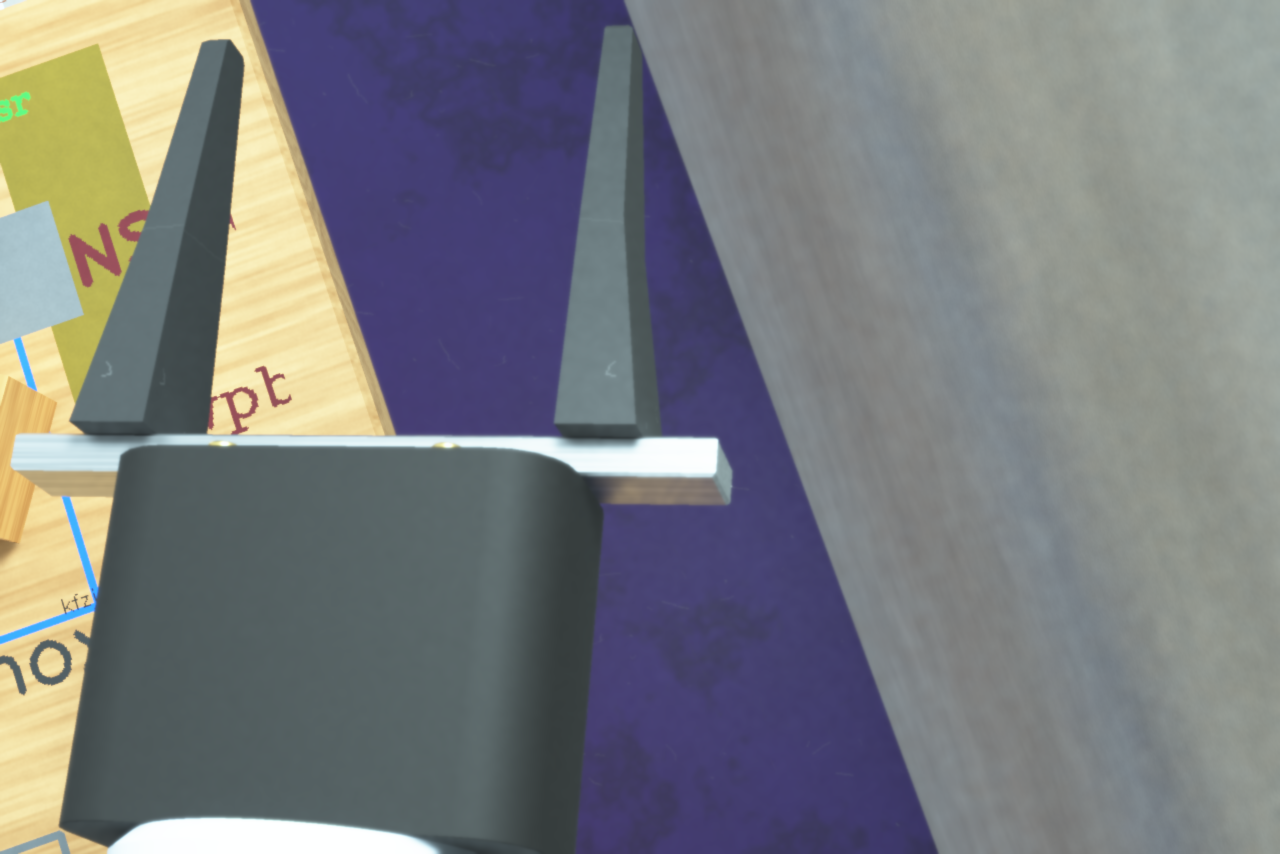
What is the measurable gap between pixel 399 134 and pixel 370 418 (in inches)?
32.15

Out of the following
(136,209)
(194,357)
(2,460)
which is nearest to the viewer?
(194,357)

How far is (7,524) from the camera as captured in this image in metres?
0.52

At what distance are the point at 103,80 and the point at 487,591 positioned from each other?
0.991 feet

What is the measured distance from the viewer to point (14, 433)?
512 millimetres

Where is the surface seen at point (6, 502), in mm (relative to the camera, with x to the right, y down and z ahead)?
(-152, 18, 516)

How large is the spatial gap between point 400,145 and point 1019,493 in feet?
2.73

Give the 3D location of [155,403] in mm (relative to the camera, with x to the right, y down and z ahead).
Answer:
(-73, -4, 325)

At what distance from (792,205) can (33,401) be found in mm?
378

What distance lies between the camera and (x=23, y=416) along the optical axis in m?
0.52

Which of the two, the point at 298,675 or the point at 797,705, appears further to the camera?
the point at 797,705

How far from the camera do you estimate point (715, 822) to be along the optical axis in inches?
49.14

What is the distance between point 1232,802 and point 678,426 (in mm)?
862

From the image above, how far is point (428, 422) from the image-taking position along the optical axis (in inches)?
50.96

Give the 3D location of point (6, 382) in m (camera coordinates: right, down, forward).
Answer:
(-0.148, -0.010, 0.500)

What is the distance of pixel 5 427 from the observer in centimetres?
50.5

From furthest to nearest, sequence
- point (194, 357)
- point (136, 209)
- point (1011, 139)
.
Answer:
1. point (136, 209)
2. point (1011, 139)
3. point (194, 357)

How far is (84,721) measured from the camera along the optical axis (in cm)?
30.0

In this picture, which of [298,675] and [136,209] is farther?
[136,209]

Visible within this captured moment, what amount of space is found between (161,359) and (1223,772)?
0.761ft

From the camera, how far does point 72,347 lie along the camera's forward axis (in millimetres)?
538

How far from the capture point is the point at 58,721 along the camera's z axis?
523 millimetres

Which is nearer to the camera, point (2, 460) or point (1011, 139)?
point (1011, 139)
